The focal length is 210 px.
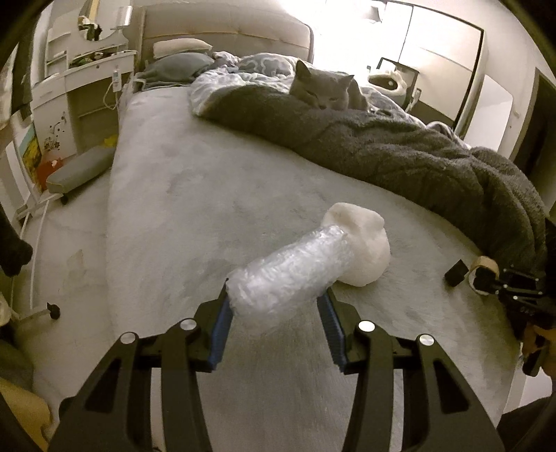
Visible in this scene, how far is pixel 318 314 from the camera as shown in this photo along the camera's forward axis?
0.14 m

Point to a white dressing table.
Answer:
(83,80)

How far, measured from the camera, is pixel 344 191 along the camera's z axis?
0.27m

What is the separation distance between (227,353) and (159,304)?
0.203 feet

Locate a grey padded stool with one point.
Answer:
(80, 170)

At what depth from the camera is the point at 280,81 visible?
855 millimetres

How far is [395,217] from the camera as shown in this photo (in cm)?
24.7

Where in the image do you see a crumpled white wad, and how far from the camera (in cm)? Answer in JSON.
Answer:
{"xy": [361, 243], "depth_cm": 14.8}

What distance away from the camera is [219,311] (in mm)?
81

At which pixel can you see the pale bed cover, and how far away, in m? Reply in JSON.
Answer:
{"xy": [181, 195], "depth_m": 0.213}

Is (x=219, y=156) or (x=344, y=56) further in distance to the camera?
(x=344, y=56)

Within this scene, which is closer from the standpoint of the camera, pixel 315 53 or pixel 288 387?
pixel 288 387

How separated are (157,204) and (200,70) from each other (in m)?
0.94

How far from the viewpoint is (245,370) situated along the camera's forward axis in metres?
0.11

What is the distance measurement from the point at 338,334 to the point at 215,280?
10.4 cm

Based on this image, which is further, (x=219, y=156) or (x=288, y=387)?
(x=219, y=156)

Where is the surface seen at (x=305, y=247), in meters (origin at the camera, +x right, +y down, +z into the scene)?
(0.013, 0.008, 0.100)

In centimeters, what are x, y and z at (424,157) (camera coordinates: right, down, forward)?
(22.8, -11.2, 25.8)

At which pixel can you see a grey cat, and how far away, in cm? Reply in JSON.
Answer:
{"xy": [323, 87], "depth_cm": 29.0}

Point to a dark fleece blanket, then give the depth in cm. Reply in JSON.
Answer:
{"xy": [400, 150], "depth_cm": 28.5}

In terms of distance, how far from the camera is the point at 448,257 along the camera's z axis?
0.21 metres

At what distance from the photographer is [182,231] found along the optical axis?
180 millimetres

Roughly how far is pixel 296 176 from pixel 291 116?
10.6cm
